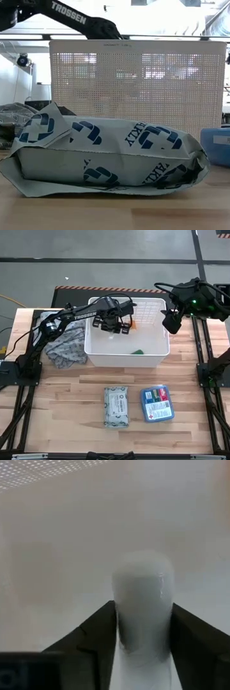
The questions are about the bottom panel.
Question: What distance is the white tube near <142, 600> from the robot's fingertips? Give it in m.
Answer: The gap is 0.022m.

